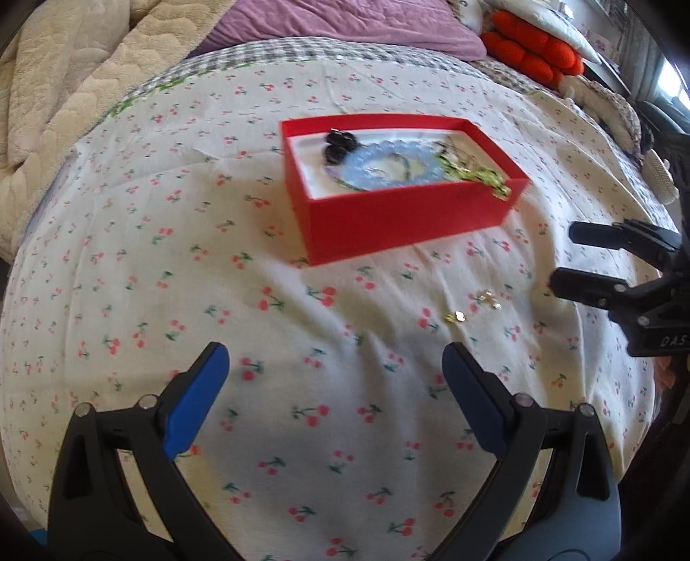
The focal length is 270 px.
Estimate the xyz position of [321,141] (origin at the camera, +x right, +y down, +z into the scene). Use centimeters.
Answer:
(-0.9, -9.7, 18.1)

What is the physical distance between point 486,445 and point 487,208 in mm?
166

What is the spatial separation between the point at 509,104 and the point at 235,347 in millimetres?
557

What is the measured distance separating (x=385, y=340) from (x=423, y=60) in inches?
19.67

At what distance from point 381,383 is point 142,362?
0.144 metres

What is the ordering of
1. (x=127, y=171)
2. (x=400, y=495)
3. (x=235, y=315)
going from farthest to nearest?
(x=127, y=171) → (x=235, y=315) → (x=400, y=495)

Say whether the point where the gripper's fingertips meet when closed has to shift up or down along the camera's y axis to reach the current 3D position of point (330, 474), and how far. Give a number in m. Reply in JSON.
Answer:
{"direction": "down", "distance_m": 0.066}

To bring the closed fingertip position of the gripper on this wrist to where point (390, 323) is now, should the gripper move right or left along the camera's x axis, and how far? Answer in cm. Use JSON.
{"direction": "right", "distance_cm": 3.4}

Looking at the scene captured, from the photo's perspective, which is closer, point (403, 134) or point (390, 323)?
point (390, 323)

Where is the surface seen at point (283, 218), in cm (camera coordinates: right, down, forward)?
(-3.7, -3.9, 19.0)

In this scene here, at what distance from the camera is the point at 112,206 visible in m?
0.188

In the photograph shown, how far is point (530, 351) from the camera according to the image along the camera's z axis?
0.146 meters

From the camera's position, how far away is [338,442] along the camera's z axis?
115 mm

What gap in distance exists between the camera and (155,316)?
14.1cm

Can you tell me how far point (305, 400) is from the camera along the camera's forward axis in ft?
0.414

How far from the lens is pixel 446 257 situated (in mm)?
177

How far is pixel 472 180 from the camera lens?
0.490 feet

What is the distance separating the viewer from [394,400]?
13.1cm

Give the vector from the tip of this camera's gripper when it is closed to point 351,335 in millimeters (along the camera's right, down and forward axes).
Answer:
(10, 1, 18)

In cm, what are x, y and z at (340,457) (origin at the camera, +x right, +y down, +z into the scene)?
(0.4, 9.4, 11.1)

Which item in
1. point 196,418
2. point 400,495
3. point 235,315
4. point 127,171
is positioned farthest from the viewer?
point 127,171

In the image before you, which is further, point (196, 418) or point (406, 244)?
point (406, 244)

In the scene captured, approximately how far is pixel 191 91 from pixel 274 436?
0.391 meters

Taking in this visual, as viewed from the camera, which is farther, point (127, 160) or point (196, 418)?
point (127, 160)

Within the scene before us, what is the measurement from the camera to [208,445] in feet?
0.353

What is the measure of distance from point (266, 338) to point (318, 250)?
59 millimetres

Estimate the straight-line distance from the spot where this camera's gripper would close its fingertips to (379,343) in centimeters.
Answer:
3.2
